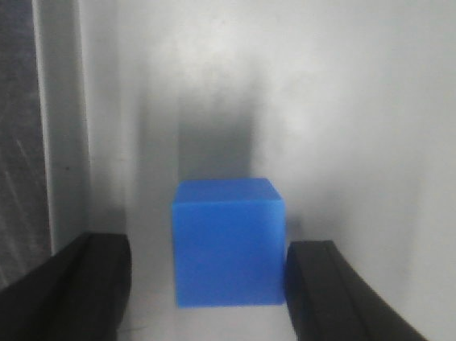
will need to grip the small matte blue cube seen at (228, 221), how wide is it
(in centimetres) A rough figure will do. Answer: 3 cm.
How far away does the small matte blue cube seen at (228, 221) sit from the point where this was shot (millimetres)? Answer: 119 mm.
